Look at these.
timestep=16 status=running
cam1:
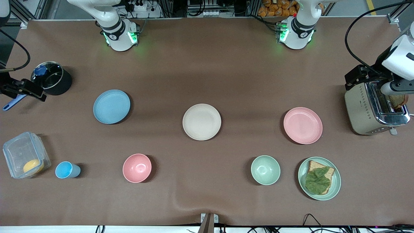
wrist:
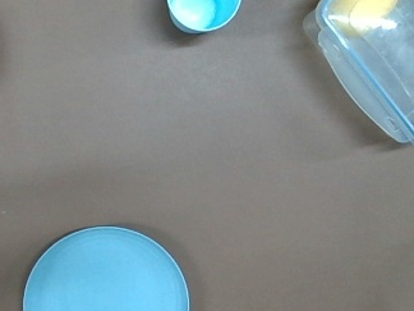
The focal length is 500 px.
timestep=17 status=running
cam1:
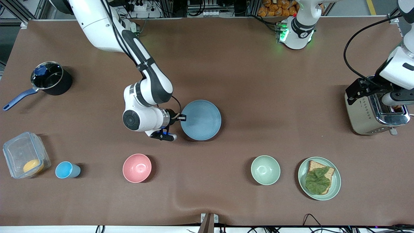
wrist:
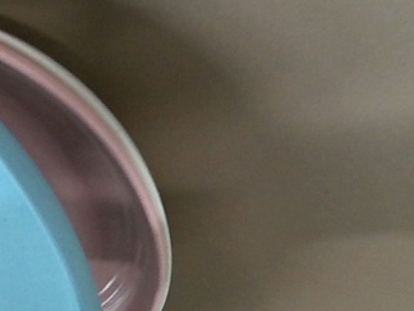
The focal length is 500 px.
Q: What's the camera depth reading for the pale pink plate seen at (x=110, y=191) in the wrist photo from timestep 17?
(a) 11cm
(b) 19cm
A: b
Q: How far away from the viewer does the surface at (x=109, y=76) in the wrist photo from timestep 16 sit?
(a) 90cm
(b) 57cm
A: b
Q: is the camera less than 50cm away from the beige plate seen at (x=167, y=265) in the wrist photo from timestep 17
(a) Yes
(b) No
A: a
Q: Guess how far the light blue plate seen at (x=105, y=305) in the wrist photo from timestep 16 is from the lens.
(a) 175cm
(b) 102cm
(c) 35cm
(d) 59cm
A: d
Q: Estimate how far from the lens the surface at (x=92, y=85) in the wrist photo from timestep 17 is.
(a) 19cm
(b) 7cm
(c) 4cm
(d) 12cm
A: a
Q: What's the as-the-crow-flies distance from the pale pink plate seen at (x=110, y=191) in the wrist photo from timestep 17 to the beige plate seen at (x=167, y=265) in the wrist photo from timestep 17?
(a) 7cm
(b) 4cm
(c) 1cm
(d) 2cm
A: b
